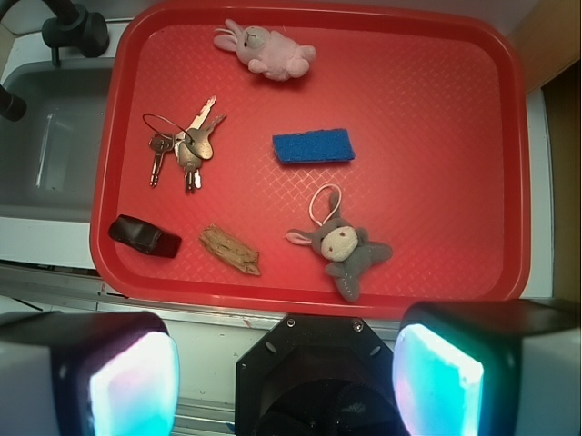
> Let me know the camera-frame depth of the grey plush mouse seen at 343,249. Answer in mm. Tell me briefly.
241 millimeters or so.
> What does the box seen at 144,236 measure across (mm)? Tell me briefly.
Somewhere near 24 millimeters.
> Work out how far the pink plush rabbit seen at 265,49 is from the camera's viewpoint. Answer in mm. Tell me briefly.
Close to 269 millimeters.
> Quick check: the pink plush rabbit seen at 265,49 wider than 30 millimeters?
Yes
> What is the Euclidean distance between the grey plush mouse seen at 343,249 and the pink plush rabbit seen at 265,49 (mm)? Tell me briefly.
Roughly 193 millimeters in a straight line.
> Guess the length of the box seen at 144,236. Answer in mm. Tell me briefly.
Roughly 61 millimeters at its longest.
